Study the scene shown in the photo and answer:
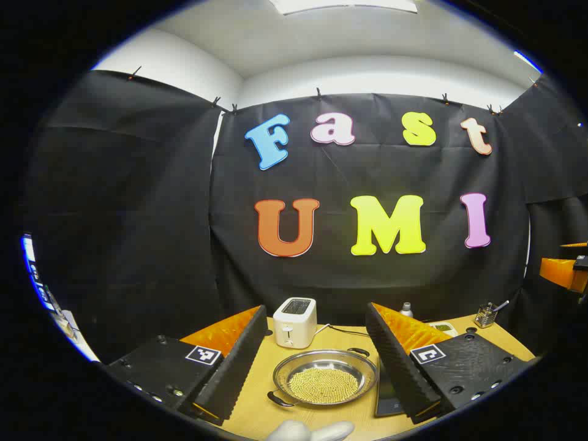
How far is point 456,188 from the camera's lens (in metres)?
0.706

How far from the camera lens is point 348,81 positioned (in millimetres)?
1015

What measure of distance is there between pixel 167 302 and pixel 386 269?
3.255 feet

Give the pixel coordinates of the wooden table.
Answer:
[255, 411]

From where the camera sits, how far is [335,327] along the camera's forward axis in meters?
0.682

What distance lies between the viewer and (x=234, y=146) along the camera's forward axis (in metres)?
1.052

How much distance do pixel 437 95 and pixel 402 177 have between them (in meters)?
0.847

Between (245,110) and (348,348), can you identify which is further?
(245,110)

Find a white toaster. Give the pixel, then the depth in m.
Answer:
(295, 322), 0.522 m

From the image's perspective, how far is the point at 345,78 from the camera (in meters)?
1.026

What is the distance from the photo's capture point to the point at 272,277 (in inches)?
34.34

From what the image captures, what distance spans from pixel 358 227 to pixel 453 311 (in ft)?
2.279

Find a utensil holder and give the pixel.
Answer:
(486, 316)

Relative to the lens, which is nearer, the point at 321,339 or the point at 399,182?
the point at 321,339

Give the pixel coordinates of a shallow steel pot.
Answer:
(326, 380)

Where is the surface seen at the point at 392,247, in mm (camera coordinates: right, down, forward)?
(428, 136, 768)

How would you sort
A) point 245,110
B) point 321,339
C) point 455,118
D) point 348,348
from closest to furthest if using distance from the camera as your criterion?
point 348,348 → point 321,339 → point 455,118 → point 245,110

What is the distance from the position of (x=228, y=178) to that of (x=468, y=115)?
1.526 m

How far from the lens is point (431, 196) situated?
2.489 ft

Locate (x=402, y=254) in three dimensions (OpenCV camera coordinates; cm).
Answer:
(46.7, 16.9, 74.9)

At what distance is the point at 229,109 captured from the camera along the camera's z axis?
1.232m
